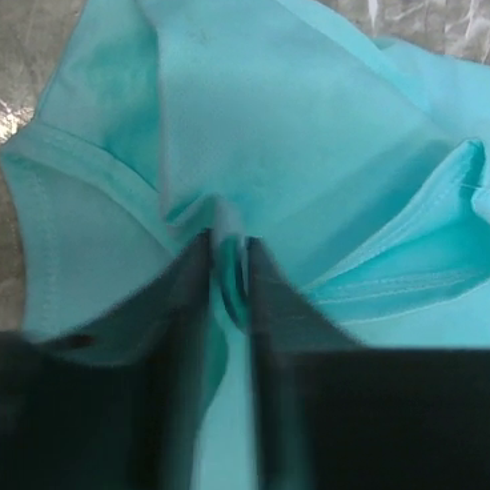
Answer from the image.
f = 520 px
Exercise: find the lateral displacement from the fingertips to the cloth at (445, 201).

right 0.098 m

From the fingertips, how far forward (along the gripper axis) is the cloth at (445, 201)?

0.071 m

